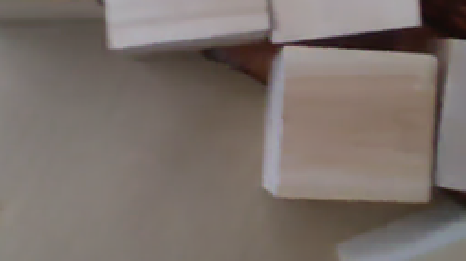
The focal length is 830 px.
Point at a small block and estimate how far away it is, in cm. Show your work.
Location: (349, 96)
Edges: (346, 198), (354, 50)
Span in pixels = sqrt((354 - 346)**2 + (198 - 50)**2) = 148 px
Actual span ~ 5.7 cm
Distance = focal length * actual span / span in pixels = 830 * 5.7 / 148 = 32.0 cm
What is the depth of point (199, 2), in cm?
31.1
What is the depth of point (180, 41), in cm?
31.1
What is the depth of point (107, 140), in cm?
36.7
